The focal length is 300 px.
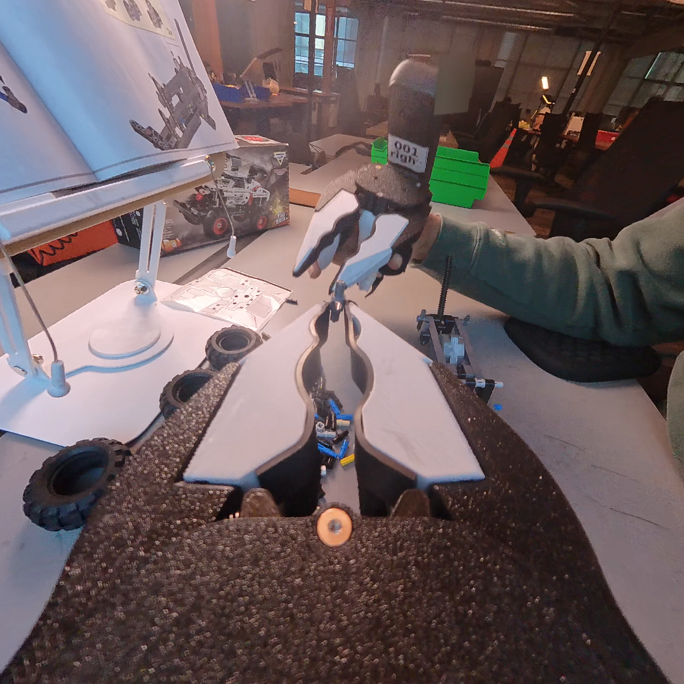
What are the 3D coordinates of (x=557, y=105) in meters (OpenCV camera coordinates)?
(3.445, -3.778, 4.724)

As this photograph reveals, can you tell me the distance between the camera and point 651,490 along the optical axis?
0.848 feet

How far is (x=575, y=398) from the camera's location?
332 millimetres

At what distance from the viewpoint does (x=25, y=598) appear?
0.546 feet

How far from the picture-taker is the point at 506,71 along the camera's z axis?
4.789m

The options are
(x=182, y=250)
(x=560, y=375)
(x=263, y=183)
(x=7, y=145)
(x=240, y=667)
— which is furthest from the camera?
(x=263, y=183)

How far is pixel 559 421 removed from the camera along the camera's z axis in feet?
1.001

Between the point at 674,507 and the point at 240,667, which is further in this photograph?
the point at 674,507

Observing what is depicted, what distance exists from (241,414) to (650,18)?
7547mm

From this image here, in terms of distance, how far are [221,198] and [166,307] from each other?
8.88 inches

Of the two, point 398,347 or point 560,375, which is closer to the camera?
point 398,347

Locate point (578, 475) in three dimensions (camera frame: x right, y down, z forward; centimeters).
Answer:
(20.6, 11.6, 26.2)

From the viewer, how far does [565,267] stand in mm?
350

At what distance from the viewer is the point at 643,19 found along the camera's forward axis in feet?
13.746

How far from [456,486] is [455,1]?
689.4 cm

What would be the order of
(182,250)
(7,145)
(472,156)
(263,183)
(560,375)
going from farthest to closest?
(472,156), (263,183), (182,250), (560,375), (7,145)

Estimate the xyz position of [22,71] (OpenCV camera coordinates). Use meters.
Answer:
(-0.179, -0.151, 0.166)

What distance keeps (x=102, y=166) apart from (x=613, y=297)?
506 mm

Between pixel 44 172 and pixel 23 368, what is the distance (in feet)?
0.567

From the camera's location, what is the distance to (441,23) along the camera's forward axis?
4574 mm

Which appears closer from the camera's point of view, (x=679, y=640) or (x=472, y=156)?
(x=679, y=640)

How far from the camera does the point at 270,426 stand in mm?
76
